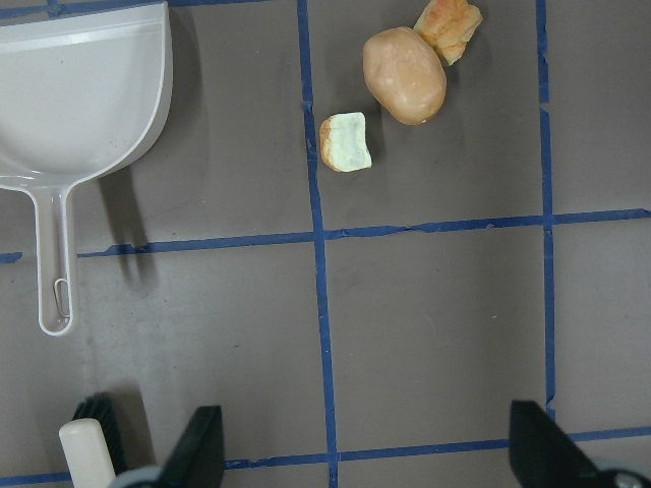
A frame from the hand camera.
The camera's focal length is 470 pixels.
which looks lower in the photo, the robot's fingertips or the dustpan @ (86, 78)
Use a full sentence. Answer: The robot's fingertips are lower in the photo.
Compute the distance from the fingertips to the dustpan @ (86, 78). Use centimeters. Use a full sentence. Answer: The distance separating the dustpan @ (86, 78) from the fingertips is 44.6 cm.
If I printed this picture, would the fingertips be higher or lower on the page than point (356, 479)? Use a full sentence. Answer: The fingertips are higher in the picture.
